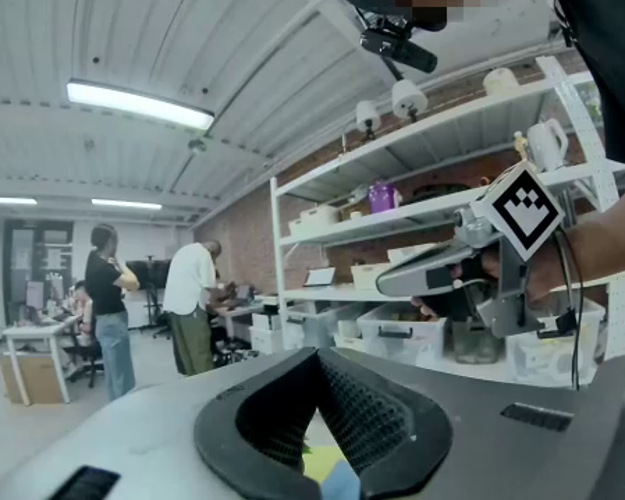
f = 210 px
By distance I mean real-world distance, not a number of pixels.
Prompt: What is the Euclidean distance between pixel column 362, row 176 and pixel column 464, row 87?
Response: 1.2 m

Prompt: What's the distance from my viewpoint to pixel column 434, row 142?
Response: 1.1 m

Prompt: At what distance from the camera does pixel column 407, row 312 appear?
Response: 1.4 m

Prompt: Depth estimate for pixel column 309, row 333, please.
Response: 1.4 m

